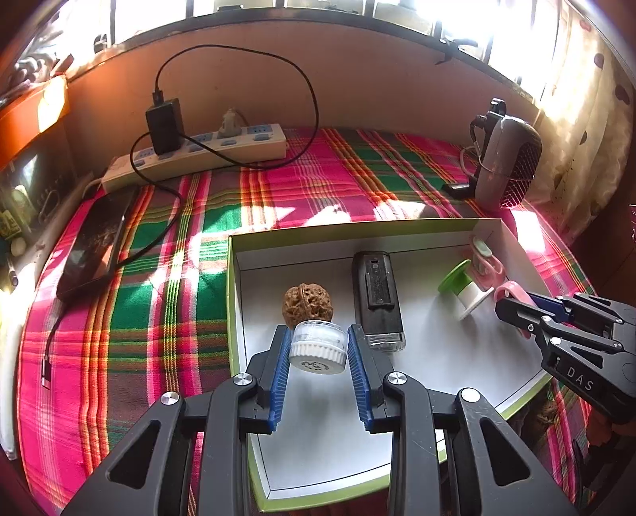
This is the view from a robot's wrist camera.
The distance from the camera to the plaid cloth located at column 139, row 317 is 5.4 in.
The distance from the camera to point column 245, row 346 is 5.3 in.
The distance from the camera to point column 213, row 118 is 12.3 in.
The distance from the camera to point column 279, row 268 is 6.7 in.
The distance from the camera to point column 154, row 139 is 8.7 in.
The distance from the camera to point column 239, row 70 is 10.5 in.
